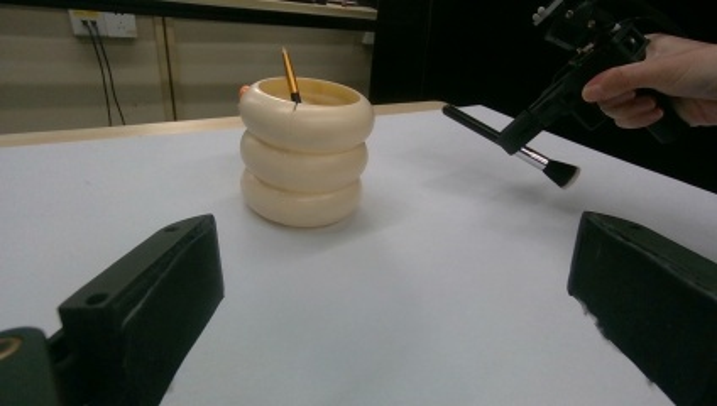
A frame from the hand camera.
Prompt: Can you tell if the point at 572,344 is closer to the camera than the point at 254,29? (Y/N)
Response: Y

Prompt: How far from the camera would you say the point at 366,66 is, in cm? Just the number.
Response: 194.7

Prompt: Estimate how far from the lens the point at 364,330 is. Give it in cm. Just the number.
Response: 21.7

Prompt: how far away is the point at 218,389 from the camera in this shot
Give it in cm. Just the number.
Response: 17.4

